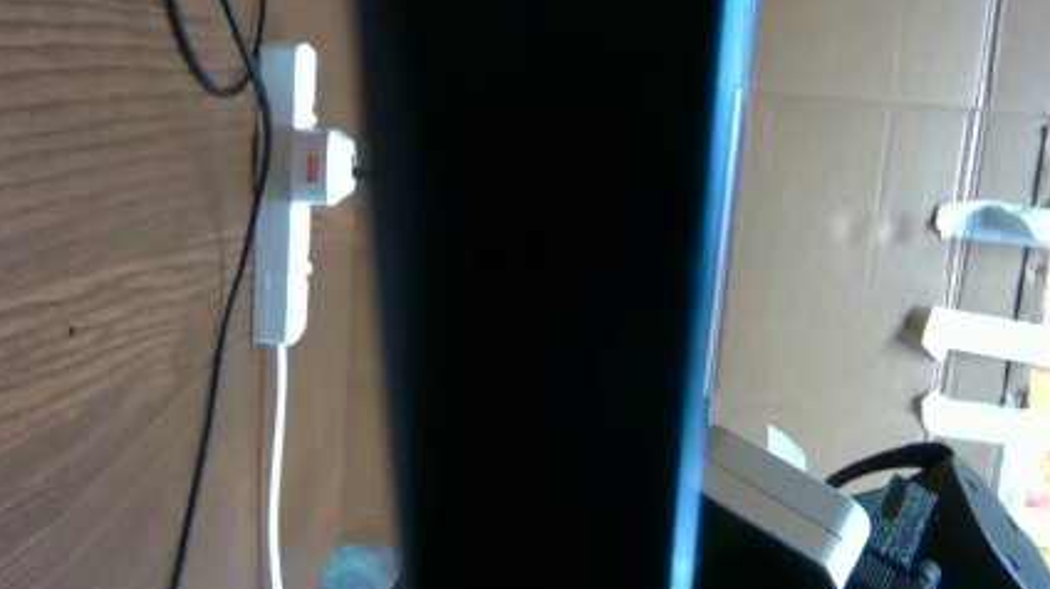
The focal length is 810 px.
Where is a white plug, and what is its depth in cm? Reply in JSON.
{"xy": [310, 181], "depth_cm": 52.4}
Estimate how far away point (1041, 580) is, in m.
0.23
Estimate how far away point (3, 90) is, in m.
0.25
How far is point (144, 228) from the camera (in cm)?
36.3
